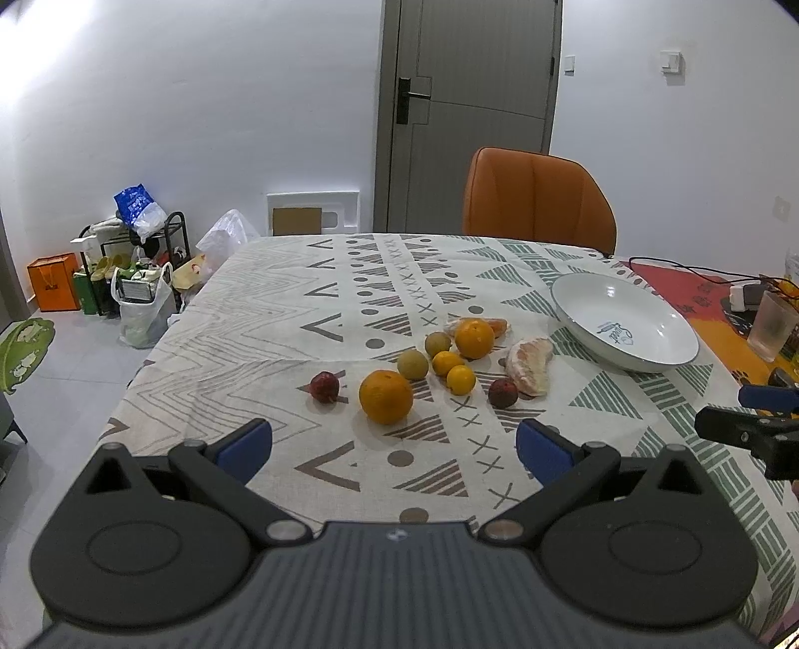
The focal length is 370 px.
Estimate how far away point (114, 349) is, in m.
1.452
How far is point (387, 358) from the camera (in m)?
0.355
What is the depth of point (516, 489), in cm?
23.2
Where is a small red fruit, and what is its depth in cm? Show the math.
Location: (323, 384)
Opposite edges: (324, 371), (324, 403)
Size in the image = 403 - 371 = 32 px
True size ≈ 2.6 cm
Depth = focal length · true size / size in the image = 370 · 2.6 / 32 = 30.1 cm
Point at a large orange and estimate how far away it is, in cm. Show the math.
Location: (387, 393)
Opposite edges: (371, 373), (401, 419)
Size in the image = √((401 - 371)² + (419 - 373)²) = 55 px
True size ≈ 4.1 cm
Depth = focal length · true size / size in the image = 370 · 4.1 / 55 = 27.6 cm
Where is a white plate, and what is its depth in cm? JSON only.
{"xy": [617, 318], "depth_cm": 43.9}
